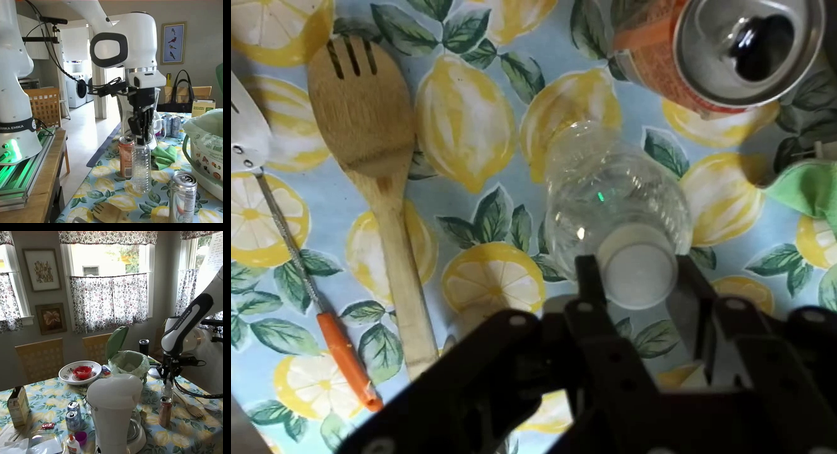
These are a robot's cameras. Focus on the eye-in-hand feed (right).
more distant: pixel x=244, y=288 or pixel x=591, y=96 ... pixel x=244, y=288
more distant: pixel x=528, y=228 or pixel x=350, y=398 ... pixel x=350, y=398
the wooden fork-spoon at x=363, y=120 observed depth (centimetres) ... 32.2
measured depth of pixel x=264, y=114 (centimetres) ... 32.5
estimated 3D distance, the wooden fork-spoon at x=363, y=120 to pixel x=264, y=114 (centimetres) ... 6.8
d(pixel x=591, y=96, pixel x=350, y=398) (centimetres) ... 32.8
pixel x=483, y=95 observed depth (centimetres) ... 32.1
